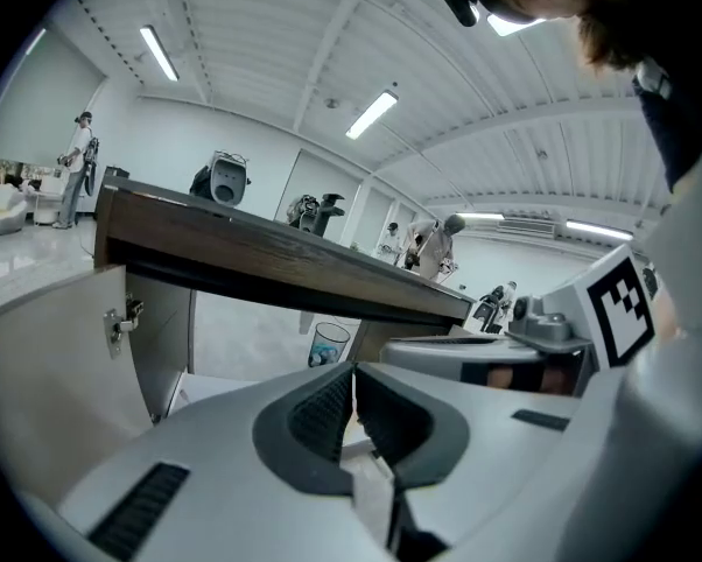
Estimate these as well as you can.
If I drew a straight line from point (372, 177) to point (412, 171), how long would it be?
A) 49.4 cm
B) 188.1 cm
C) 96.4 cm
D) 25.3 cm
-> C
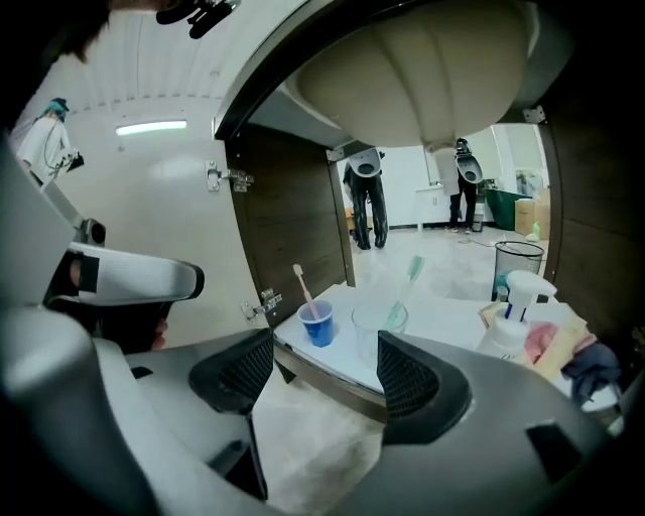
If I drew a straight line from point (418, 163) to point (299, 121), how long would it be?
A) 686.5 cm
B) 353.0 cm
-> B
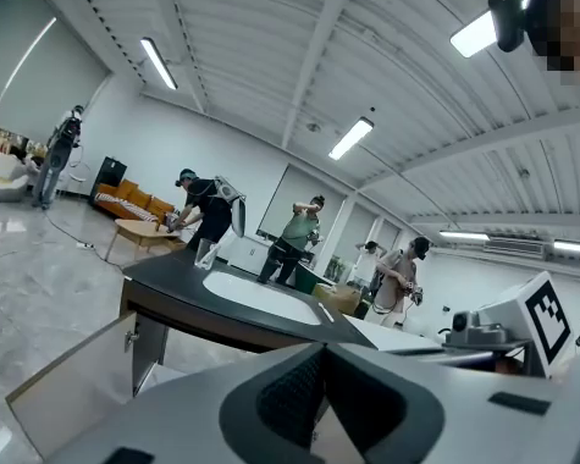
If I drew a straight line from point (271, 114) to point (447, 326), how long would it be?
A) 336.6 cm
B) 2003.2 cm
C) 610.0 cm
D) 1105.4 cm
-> C
